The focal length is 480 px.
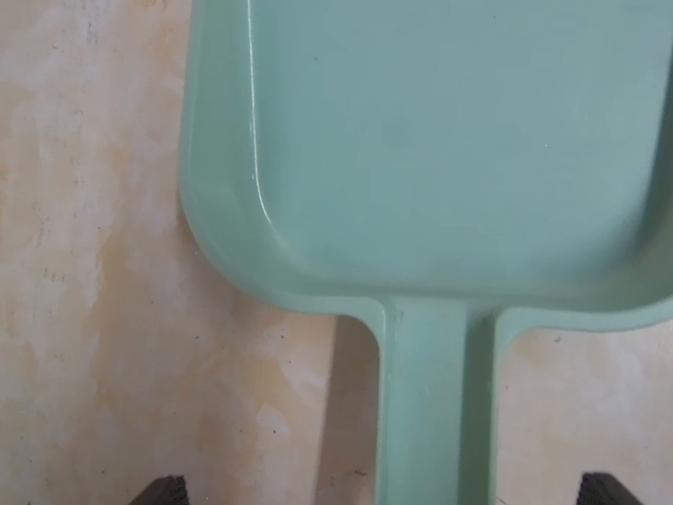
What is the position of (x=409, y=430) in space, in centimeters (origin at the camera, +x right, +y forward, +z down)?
(1.7, 11.0, 3.8)

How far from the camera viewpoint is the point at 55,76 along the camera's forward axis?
0.565 ft

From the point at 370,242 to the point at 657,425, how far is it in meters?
0.092

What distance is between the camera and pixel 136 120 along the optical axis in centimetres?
16.4

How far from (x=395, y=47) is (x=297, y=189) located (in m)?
0.049

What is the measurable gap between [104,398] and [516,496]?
0.137 meters

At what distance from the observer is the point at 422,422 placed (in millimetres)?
111

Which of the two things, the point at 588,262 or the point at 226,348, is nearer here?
the point at 588,262

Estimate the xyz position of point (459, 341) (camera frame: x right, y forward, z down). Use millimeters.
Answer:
(30, 114, 20)

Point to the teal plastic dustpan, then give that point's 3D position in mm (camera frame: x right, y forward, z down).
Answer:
[471,83], at (39, 134, -45)

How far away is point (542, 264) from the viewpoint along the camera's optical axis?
0.131 meters

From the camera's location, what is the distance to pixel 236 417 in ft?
0.524

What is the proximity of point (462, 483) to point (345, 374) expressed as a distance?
0.162 feet

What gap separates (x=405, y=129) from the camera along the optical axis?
140mm

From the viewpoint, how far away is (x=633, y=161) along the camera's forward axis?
0.123 meters

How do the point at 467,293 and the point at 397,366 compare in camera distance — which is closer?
the point at 397,366

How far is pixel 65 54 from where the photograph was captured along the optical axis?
0.560ft

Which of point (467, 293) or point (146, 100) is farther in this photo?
point (146, 100)
